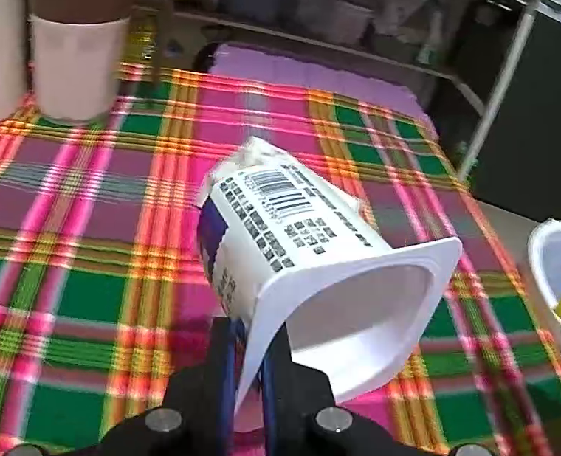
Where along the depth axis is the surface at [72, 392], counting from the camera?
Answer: The range from the camera to the surface at [72, 392] is 18.5 cm.
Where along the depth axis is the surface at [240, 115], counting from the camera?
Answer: The range from the camera to the surface at [240, 115] is 42.7 cm.
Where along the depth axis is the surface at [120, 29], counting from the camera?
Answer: The range from the camera to the surface at [120, 29] is 32.1 cm.
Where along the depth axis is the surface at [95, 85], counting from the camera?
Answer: The range from the camera to the surface at [95, 85] is 33.9 cm.
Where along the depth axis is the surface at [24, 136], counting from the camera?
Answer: The range from the camera to the surface at [24, 136] is 31.9 cm.
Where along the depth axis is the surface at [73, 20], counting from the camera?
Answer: The range from the camera to the surface at [73, 20] is 29.1 cm.
